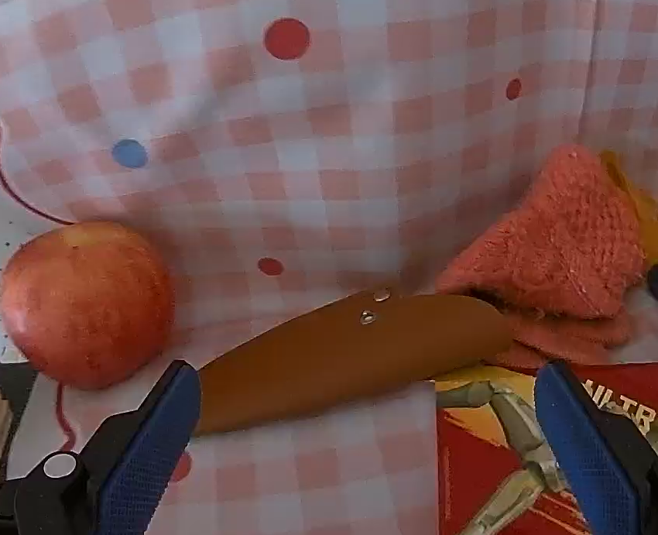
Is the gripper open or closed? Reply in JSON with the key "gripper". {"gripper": "open"}
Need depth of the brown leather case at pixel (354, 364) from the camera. Roughly 176 mm
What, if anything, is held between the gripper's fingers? The gripper isn't holding anything between its fingers.
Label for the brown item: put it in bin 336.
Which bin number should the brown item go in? The brown item should go in bin 336.
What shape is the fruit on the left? The fruit is round.
